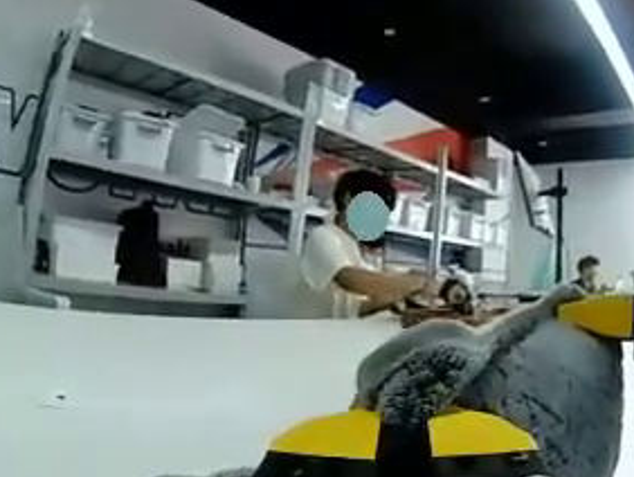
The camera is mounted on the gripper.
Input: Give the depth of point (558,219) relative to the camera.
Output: Point (558,219) sits about 207.7 centimeters away.
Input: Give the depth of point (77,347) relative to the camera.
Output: Point (77,347) sits about 67.0 centimeters away.
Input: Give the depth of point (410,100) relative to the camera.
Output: Point (410,100) sits about 444.1 centimeters away.
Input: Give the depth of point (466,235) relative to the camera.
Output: Point (466,235) sits about 435.1 centimeters away.
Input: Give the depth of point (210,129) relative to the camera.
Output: Point (210,129) sits about 238.8 centimeters away.
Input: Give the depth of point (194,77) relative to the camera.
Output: Point (194,77) sits about 235.6 centimeters away.
